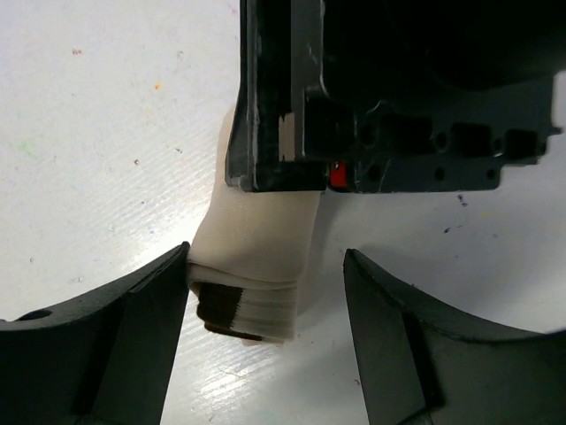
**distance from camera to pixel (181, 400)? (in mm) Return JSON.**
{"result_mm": 187}

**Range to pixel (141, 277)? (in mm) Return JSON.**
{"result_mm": 104}

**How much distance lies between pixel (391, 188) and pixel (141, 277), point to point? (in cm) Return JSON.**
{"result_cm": 7.7}

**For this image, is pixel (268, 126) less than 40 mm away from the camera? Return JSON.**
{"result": false}

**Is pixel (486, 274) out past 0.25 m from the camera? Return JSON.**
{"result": false}

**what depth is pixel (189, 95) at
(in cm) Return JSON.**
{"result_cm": 18.7}

